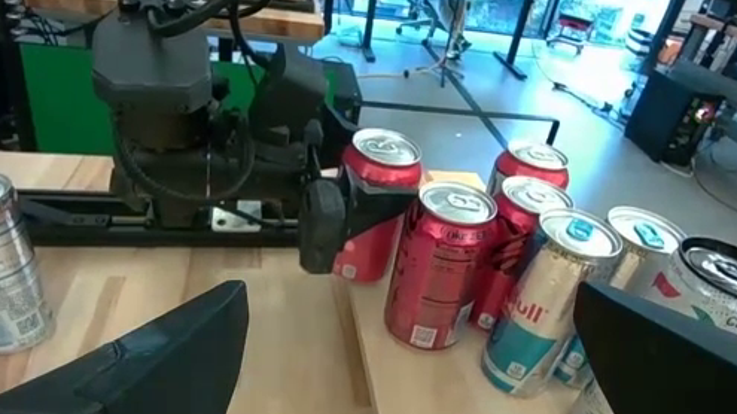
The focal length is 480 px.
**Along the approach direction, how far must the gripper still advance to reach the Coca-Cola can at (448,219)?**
about 20 centimetres

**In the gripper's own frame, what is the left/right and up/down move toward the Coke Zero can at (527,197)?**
10 centimetres right, then 5 centimetres down

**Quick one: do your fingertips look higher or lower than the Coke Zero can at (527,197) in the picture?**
lower

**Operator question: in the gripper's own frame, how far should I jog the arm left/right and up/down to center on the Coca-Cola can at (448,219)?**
3 centimetres right, then 5 centimetres down

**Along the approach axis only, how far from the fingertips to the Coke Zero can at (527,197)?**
about 24 centimetres

